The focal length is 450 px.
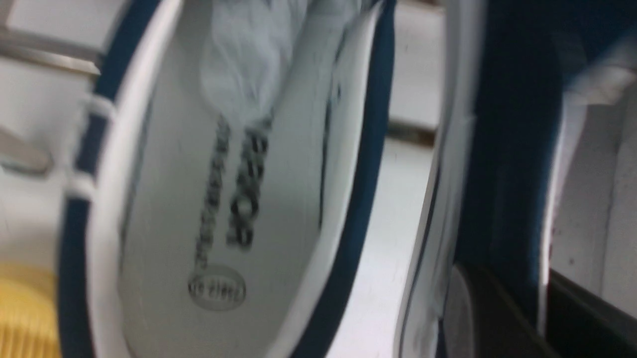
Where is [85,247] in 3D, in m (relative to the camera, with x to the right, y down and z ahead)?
(-0.047, 0.013, 0.090)

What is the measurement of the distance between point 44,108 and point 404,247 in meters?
0.204

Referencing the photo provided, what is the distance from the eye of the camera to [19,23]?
23.7 cm

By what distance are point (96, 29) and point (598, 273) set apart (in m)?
0.309

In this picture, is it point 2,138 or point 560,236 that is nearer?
point 2,138

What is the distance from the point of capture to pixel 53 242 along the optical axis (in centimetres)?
22.5

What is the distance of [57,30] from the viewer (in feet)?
0.790

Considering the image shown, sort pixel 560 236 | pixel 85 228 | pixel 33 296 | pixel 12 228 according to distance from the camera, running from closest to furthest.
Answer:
pixel 85 228, pixel 33 296, pixel 12 228, pixel 560 236

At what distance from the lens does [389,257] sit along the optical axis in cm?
24.4

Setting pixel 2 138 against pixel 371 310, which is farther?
pixel 371 310

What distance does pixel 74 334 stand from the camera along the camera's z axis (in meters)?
0.090

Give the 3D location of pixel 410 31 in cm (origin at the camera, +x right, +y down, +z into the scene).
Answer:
(5.4, -9.1, 26.8)

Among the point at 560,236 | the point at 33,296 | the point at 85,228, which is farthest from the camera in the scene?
the point at 560,236

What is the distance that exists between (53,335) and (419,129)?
0.683 feet

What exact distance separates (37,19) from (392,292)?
0.785ft

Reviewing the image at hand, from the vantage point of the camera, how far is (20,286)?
0.192 metres

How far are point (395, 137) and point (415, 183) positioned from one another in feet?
0.093

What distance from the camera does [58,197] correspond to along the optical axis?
9.02 inches

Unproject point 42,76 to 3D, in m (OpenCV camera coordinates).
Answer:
(-0.146, -0.057, 0.237)

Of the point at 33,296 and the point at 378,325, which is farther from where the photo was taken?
the point at 378,325

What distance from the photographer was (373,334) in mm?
236

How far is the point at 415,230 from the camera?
0.814 ft

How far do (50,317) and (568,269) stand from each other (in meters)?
0.261
